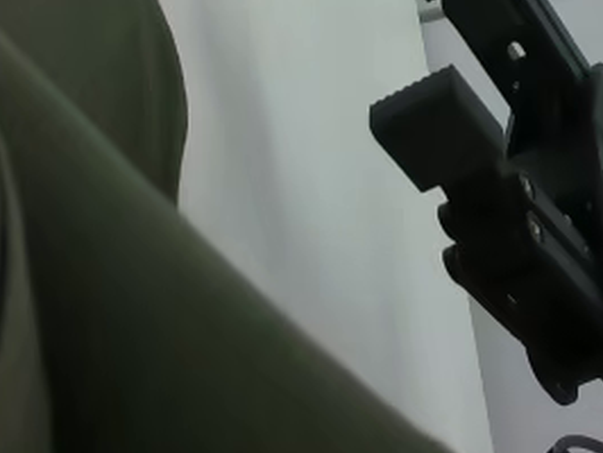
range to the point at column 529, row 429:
681mm
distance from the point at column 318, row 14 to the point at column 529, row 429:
267mm
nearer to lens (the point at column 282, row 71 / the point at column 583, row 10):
the point at column 282, row 71
